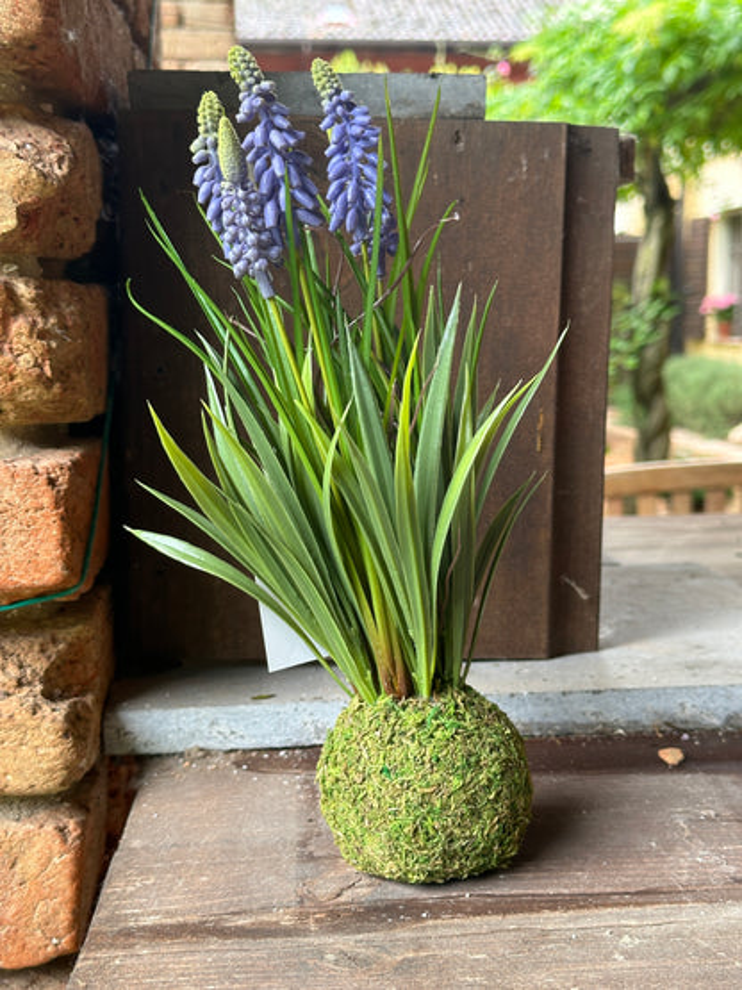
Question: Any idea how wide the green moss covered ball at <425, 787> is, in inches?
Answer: 3.4 inches

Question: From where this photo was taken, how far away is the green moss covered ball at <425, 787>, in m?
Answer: 0.617 meters

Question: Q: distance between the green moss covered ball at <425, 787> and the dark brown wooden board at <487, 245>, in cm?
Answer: 31.0 centimeters

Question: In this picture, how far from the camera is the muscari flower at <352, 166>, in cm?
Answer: 60.8 centimeters

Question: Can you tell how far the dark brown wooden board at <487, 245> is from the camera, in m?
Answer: 0.798 meters

